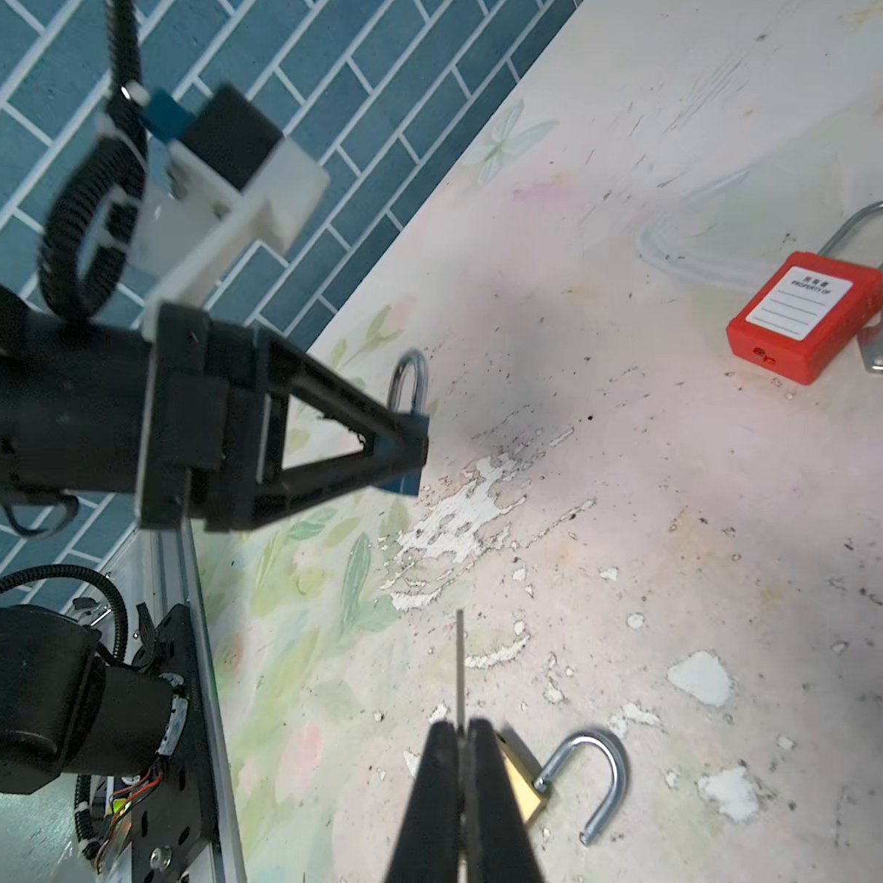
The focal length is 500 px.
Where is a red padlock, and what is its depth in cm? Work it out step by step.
Position in the image: (814, 305)
Opposite edges: (801, 252), (870, 318)
Span in pixels = √((870 − 801)² + (318 − 252)²) = 95 px
Physical span ≈ 3.9 cm
Depth = focal length × physical span / span in pixels = 500 × 3.9 / 95 = 20.5 cm
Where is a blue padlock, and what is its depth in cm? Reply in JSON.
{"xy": [411, 357], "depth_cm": 40.1}
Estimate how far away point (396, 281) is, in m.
0.497
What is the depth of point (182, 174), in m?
0.177
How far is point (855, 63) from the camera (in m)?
0.282
